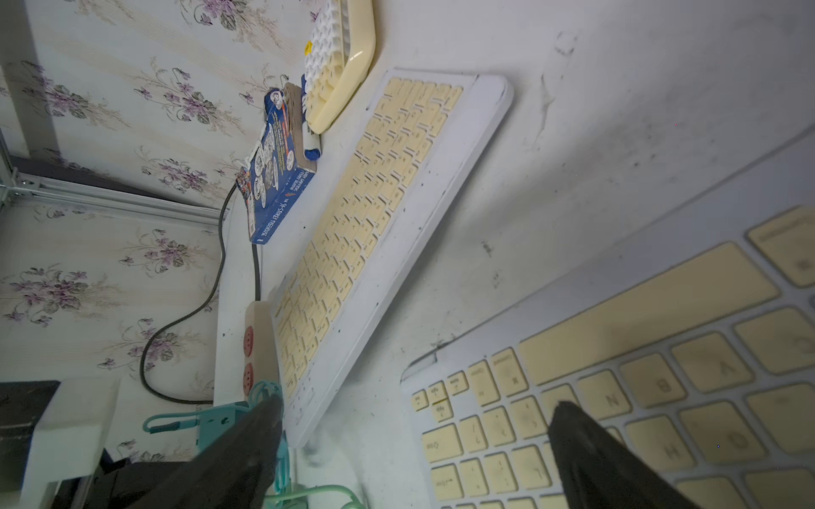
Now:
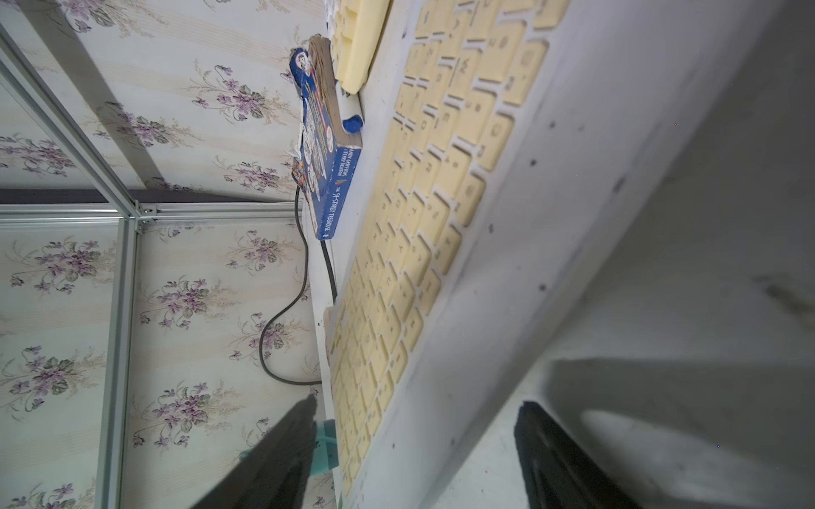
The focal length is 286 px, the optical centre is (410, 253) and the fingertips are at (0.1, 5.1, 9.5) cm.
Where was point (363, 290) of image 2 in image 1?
[313, 280]
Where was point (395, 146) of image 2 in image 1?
[355, 170]
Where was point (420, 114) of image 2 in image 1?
[373, 156]
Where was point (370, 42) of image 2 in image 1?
[339, 106]
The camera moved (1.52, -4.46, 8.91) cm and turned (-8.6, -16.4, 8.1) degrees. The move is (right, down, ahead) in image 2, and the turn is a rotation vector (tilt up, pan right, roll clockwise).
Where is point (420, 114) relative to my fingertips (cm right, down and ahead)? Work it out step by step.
Same point in image 1: (373, 156)
Lens distortion: small, but non-square pixels can throw off triangulation
Depth ≈ 12.3 cm
Right of the camera ≈ 0.4 cm
Down from the camera ≈ -5.6 cm
Offset = (right, down, depth) − fingertips = (0.4, -5.6, 12.3) − (0.1, 5.1, 9.5) = (0.3, -10.7, 2.8) cm
Between the fingers? no
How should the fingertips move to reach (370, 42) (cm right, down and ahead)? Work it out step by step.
Same point in image 1: (339, 106)
Lens distortion: small
Corrected for the turn = (339, 106) rotated by (8.6, 16.4, -8.1) degrees = (396, 61)
Shift in x = 396 − 370 = 26 px
Pixels from centre = 396 − 410 = -14 px
Depth = (focal length × move right − pixels from centre × move ahead) ÷ shift = (286 × 1.52 − (-14) × 8.91) ÷ 26 = (434.72 − (-124.74)) ÷ 26 = 559.46 ÷ 26 = 21.5 cm
Right of the camera ≈ -3.0 cm
Down from the camera ≈ -14.8 cm
Offset = (right, down, depth) − fingertips = (-3.0, -14.8, 21.5) − (0.1, 5.1, 9.5) = (-3.1, -19.9, 12.0) cm
Between the fingers? no
